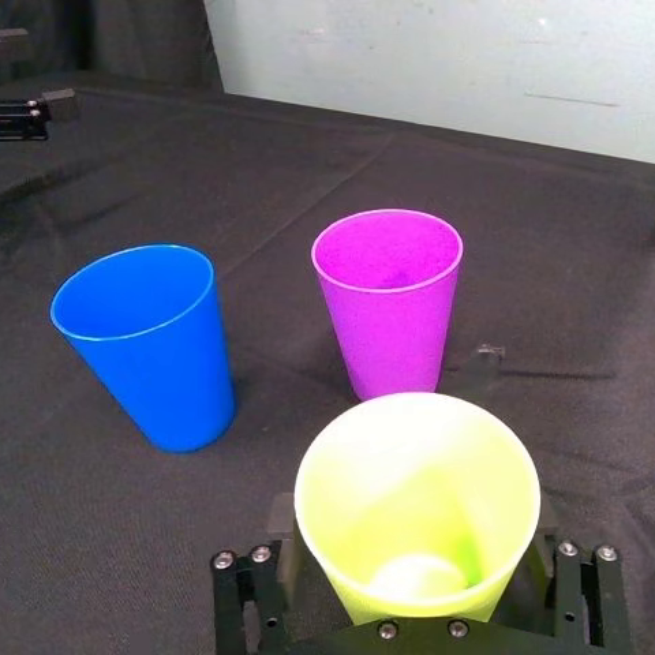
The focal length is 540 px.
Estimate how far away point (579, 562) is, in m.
0.15
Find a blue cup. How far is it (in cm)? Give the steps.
Location: (138, 313)
Edges: (104, 258), (233, 415)
Apparent span = sqrt((233 - 104)^2 + (415 - 258)^2) = 203 px
Actual span: about 9.1 cm
Distance = focal length * actual span / apparent span = 540 * 9.1 / 203 = 24.2 cm
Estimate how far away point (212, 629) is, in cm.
19.4
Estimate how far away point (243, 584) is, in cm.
14.8
